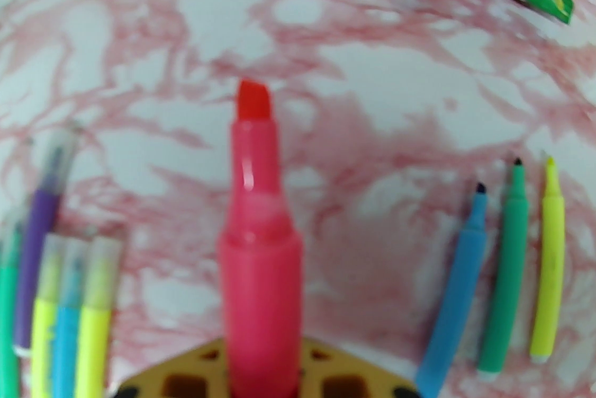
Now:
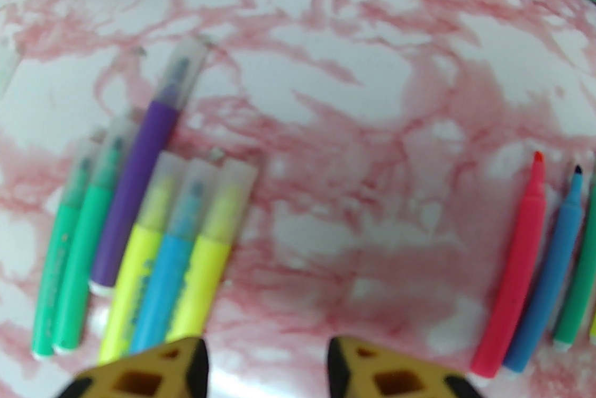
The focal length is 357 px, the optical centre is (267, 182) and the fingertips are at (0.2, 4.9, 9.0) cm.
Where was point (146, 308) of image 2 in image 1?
[56, 366]
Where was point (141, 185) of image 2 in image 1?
[36, 263]
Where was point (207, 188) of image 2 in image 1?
[84, 263]
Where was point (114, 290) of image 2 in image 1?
[31, 351]
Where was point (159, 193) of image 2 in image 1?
[49, 270]
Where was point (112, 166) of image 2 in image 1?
[15, 247]
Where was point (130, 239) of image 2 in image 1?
[34, 309]
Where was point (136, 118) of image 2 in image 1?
[29, 203]
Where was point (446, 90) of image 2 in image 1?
[301, 136]
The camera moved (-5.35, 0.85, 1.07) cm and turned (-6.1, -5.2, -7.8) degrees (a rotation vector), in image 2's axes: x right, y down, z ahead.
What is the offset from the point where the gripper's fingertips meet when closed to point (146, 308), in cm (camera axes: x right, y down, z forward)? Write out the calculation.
Same point in image 1: (56, 366)
Lens distortion: too large to triangulate
Estimated depth ≈ 14.6 cm
Right of the camera ≈ -5.5 cm
Down from the camera ≈ 5.7 cm
Offset = (right, down, depth) - fingertips = (-5.5, 5.7, 14.6) - (0.2, 4.9, 9.0) = (-5.7, 0.8, 5.6) cm
Between the fingers? no
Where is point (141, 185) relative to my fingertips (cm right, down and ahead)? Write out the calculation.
Same point in image 1: (36, 263)
Lens distortion: too large to triangulate
Estimated depth ≈ 15.5 cm
Right of the camera ≈ -5.8 cm
Down from the camera ≈ 0.2 cm
Offset = (right, down, depth) - fingertips = (-5.8, 0.2, 15.5) - (0.2, 4.9, 9.0) = (-6.0, -4.7, 6.5) cm
Between the fingers? no
